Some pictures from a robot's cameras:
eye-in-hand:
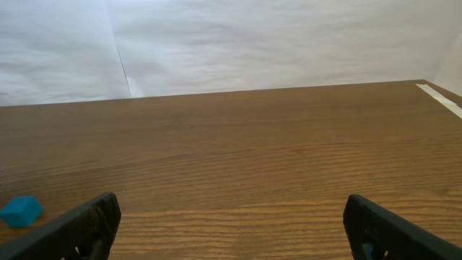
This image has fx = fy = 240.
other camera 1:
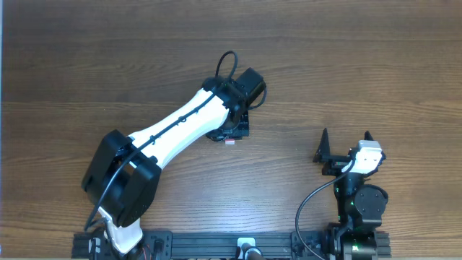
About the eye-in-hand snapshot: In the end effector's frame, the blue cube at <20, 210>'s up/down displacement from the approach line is 149 millimetres down.
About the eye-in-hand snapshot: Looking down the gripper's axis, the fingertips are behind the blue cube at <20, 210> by 132 millimetres.
